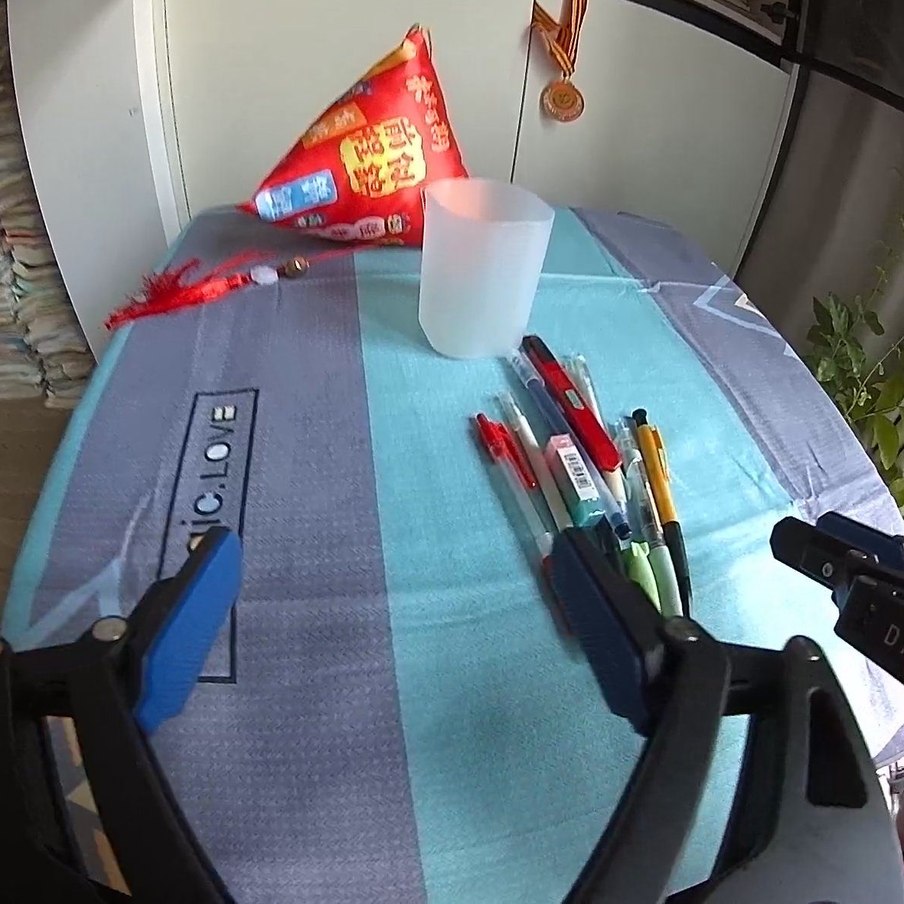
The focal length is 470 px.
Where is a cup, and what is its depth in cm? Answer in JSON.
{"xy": [484, 232], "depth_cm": 22.4}
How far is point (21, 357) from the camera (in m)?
0.842
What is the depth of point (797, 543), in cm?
12.9
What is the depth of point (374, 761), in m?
0.133
